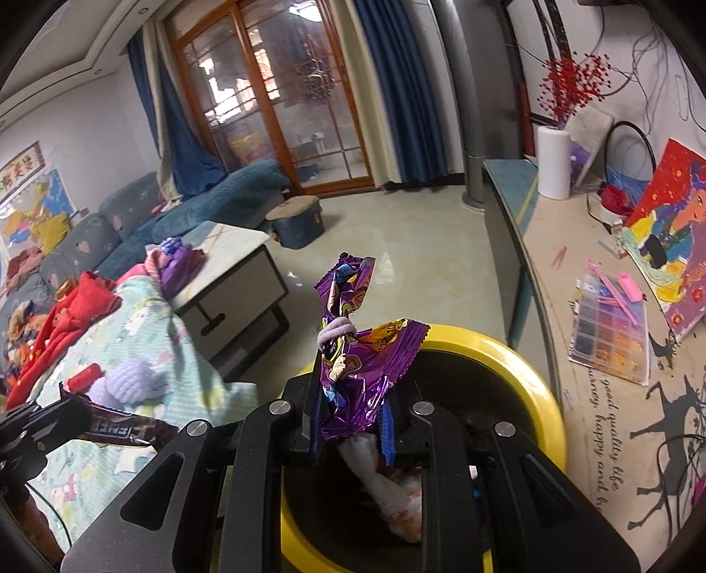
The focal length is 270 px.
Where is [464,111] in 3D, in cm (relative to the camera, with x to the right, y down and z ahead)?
(61.9, -96.5, 114.2)

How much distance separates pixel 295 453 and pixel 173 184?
2.71 m

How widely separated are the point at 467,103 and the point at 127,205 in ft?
10.24

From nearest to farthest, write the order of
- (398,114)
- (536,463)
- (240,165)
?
(536,463) < (398,114) < (240,165)

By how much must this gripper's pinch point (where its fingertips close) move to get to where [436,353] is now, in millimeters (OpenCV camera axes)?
(88, 30, 138)

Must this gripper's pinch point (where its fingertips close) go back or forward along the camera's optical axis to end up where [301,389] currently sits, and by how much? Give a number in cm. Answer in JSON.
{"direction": "back", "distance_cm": 4.0}

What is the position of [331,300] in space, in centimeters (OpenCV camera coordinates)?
(-0.8, 0.5, 11.2)

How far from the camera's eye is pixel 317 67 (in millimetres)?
1614

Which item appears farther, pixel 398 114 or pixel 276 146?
pixel 276 146

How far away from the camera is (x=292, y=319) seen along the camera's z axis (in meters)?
1.14

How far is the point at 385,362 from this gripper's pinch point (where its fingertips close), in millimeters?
38

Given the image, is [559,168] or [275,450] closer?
[275,450]

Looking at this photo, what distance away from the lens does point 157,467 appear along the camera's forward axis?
4.4 cm

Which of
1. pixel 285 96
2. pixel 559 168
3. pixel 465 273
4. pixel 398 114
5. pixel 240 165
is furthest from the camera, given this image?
pixel 240 165

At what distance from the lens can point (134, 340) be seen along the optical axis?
1.057 feet

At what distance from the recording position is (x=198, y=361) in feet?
0.90

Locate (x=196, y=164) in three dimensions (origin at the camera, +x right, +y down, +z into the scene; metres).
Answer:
(-1.464, -1.187, 2.061)

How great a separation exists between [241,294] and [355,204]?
132.0cm

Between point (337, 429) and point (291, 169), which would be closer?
point (337, 429)

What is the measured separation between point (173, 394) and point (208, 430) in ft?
0.73

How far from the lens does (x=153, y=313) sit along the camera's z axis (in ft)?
1.21

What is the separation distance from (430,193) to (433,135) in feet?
1.36

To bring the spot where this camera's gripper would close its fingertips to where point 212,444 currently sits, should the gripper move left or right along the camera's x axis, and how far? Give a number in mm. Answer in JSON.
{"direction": "left", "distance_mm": 41}

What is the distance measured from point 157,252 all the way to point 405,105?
155.0 centimetres

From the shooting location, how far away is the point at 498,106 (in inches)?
40.58

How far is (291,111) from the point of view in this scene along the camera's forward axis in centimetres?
193.6

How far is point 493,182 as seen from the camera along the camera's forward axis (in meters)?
0.72
